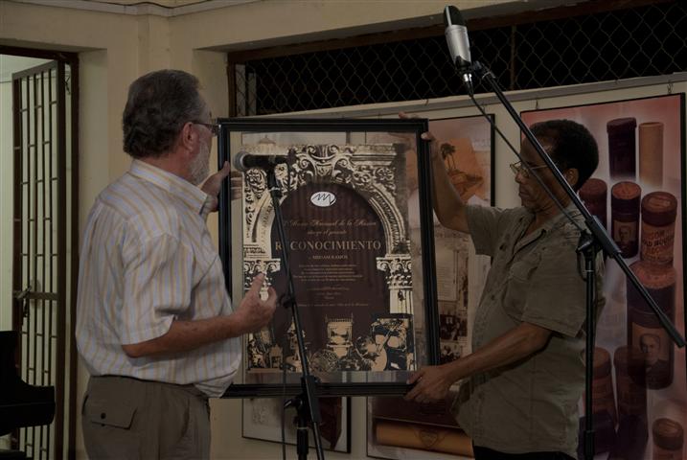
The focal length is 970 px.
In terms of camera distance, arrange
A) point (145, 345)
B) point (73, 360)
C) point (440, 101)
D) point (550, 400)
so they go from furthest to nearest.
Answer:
point (73, 360) > point (440, 101) > point (550, 400) > point (145, 345)

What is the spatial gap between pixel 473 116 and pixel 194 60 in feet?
5.46

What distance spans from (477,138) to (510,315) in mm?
1524

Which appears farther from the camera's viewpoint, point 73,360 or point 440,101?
point 73,360

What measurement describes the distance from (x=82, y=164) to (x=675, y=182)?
3.03 meters

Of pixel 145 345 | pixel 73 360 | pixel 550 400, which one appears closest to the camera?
pixel 145 345

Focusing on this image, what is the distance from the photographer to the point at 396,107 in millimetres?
4391

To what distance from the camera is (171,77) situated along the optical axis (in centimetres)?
238

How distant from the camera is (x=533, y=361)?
272 cm

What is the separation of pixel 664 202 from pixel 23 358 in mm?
3804

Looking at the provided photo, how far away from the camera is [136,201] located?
2.30 meters

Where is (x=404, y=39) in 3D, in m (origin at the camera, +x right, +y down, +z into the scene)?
(0.29, -0.89, 4.53)

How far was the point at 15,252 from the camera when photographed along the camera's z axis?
5566 millimetres

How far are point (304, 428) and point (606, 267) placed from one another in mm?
1689

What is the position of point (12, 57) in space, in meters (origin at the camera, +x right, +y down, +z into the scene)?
(-1.90, -0.99, 5.58)

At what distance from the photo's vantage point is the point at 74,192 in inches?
202

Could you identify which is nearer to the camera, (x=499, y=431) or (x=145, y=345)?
(x=145, y=345)

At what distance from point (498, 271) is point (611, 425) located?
1.25 m

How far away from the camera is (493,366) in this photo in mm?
2674

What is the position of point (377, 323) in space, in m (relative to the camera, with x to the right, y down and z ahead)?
(0.10, 0.27, 2.81)

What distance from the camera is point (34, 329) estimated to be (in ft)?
18.0

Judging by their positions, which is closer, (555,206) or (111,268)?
(111,268)

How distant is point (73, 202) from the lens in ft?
16.8
